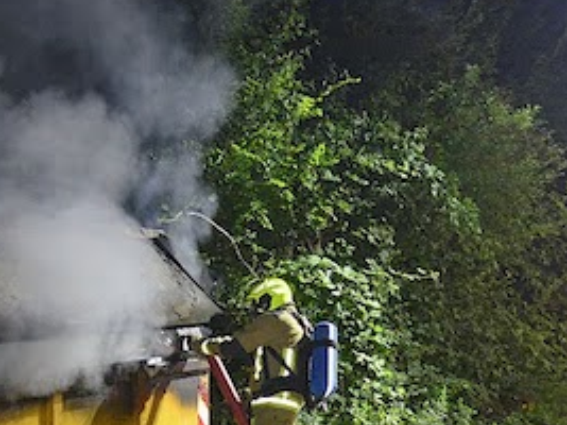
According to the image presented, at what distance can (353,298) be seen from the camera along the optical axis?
29.3 ft

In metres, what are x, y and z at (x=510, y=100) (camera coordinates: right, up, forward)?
(3.46, 1.69, 15.11)

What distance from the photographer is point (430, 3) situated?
47.2 ft

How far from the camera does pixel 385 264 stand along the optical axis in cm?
995

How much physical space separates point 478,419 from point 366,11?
17.9ft

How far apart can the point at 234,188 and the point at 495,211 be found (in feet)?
15.2

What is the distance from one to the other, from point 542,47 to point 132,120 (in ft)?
35.0

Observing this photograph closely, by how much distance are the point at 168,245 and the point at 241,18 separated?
11.1 feet

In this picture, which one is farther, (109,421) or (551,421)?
(551,421)

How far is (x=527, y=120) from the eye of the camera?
12272 mm

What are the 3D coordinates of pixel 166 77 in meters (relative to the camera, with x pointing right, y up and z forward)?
(-1.05, 1.20, 9.03)

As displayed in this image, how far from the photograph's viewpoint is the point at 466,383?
10473 mm

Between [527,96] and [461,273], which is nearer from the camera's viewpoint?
[461,273]

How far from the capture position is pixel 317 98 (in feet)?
31.9

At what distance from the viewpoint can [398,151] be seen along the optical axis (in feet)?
34.4

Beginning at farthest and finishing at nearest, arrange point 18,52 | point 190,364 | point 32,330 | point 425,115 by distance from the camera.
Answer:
point 425,115 > point 18,52 > point 190,364 > point 32,330

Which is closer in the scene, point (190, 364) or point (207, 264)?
point (190, 364)

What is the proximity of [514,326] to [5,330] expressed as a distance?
8.60 metres

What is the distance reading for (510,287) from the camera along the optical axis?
13.1 m

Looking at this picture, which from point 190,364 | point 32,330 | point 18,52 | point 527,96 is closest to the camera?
point 32,330

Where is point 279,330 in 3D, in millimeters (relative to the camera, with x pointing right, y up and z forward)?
(-27, -764, 6358)

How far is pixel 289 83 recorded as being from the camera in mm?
9585

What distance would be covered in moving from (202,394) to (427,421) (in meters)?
3.08
